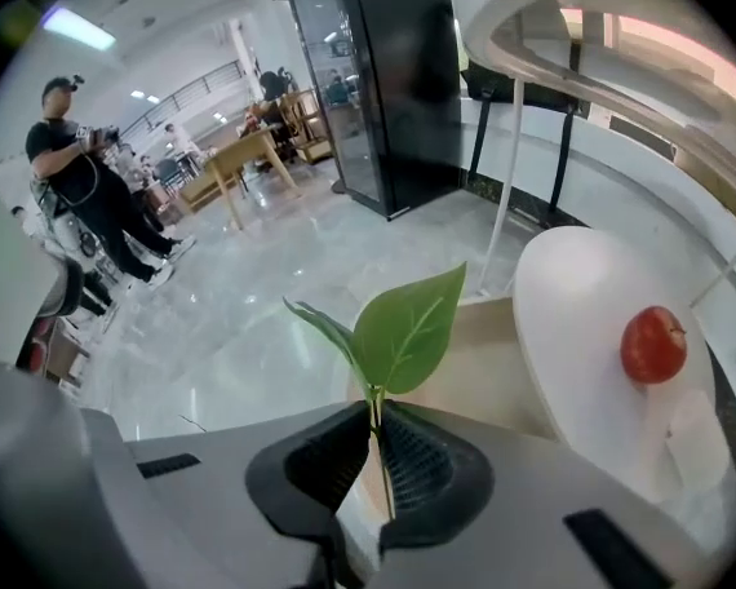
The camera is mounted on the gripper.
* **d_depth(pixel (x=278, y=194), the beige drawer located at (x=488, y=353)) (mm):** 1073
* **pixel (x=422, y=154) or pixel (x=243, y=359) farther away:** pixel (x=422, y=154)
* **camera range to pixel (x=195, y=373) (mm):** 495
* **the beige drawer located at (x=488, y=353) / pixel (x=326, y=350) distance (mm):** 343
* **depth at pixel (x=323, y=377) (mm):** 407
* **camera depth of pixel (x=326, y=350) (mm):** 448
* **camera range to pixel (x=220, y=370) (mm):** 484
